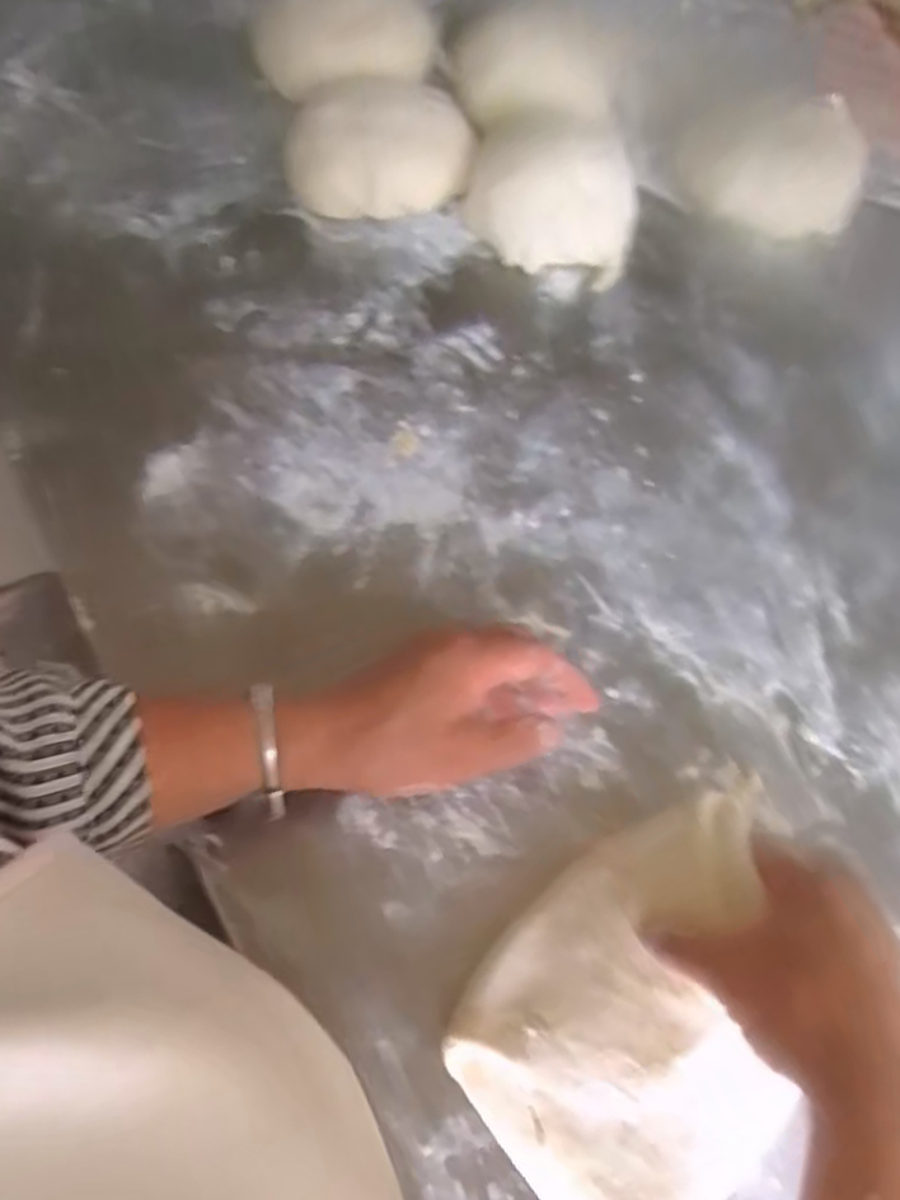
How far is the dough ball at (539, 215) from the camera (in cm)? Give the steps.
Edges: (462, 204), (638, 204)
True span ~ 12.8 cm
Apparent span = 638 - 462 = 176 px
Focal length ~ 840 px
Depth = focal length * true span / apparent span = 840 * 12.8 / 176 = 61.1 cm
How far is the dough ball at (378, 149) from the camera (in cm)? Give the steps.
Edges: (283, 149), (473, 149)
True span ~ 13.9 cm
Apparent span = 473 - 283 = 190 px
Depth = focal length * true span / apparent span = 840 * 13.9 / 190 = 61.5 cm
